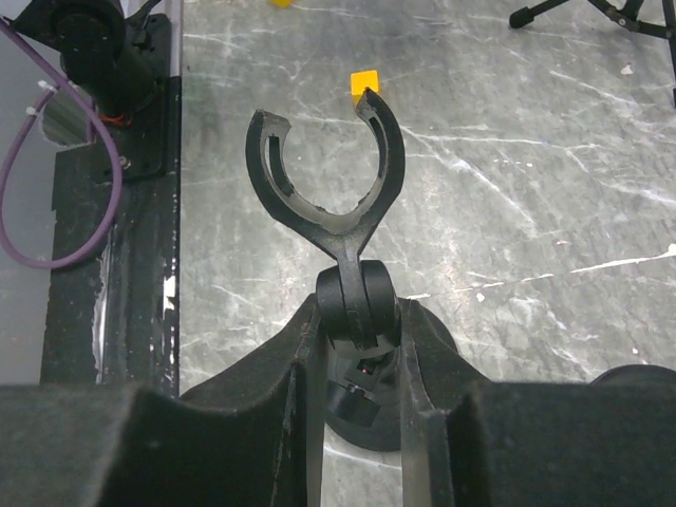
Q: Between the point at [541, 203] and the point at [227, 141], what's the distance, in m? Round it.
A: 0.30 m
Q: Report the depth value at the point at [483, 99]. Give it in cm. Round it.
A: 42 cm
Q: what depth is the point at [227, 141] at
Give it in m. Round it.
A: 0.46 m
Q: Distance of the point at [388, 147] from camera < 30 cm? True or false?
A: true
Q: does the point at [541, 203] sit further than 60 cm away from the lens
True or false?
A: false
